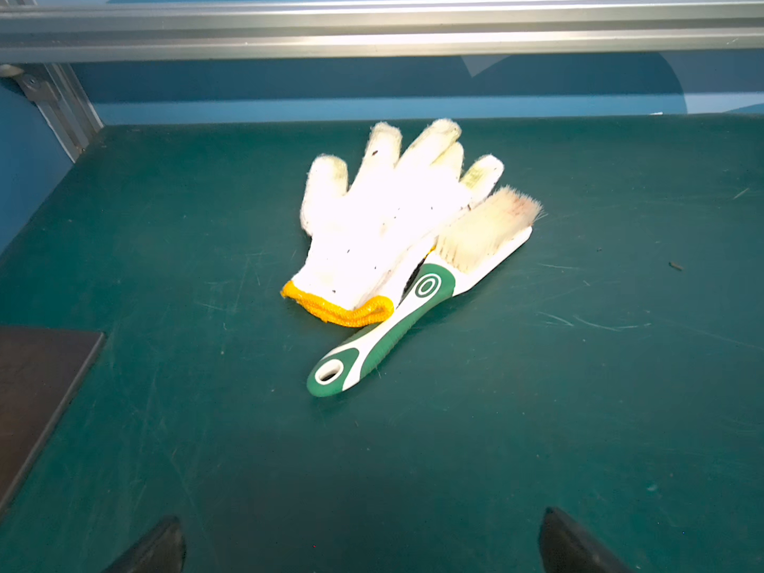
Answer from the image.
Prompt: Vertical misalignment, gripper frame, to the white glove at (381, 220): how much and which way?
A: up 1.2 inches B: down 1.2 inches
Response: A

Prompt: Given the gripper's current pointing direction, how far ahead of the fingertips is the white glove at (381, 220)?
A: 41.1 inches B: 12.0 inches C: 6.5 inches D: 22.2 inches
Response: C

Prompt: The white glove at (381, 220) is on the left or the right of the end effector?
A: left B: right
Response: B

